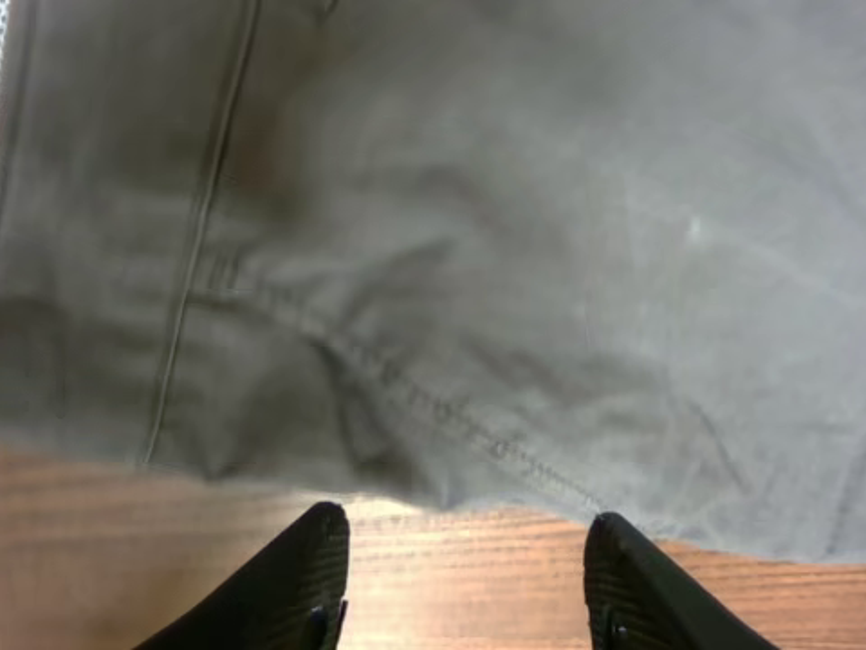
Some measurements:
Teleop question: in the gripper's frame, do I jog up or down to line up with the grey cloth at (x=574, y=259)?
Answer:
up
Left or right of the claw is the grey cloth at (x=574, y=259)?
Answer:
right
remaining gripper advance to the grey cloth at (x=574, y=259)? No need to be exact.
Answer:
7 centimetres
